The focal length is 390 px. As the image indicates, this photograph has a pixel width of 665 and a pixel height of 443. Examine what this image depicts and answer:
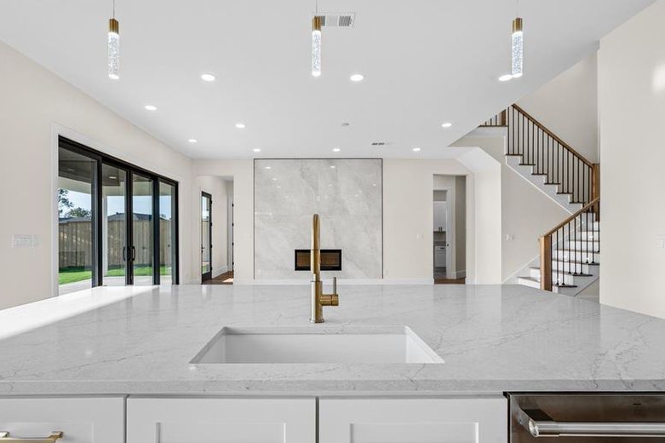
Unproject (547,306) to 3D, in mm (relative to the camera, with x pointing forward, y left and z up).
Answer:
(1522, -827, -327)

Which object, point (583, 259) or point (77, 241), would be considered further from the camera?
point (583, 259)

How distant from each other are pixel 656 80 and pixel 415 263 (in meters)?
5.83

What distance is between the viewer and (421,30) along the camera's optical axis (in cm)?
303

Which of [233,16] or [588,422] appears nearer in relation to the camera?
[588,422]

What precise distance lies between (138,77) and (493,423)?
13.8ft

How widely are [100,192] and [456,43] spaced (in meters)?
4.23

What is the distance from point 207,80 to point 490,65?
9.01ft

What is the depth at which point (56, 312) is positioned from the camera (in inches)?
54.5

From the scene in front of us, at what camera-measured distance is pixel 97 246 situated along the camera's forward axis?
14.8ft

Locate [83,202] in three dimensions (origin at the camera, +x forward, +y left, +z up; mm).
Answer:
(4351, 2860, 219)

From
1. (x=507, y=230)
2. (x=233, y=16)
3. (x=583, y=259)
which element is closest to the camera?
(x=233, y=16)

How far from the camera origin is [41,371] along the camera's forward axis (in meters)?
0.80

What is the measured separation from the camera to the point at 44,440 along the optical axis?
2.43 feet

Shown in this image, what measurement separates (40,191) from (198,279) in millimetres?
5039

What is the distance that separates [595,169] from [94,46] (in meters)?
7.83

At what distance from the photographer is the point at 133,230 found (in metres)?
5.47

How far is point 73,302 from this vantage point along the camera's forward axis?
1578mm

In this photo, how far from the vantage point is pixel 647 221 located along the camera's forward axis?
2.89m

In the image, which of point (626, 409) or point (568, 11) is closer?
point (626, 409)

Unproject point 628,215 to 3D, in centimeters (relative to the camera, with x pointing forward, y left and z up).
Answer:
(307, -226, 4)

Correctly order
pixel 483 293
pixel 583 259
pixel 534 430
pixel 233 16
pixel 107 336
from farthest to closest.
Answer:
1. pixel 583 259
2. pixel 233 16
3. pixel 483 293
4. pixel 107 336
5. pixel 534 430

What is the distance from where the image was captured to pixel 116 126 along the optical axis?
5.00 meters
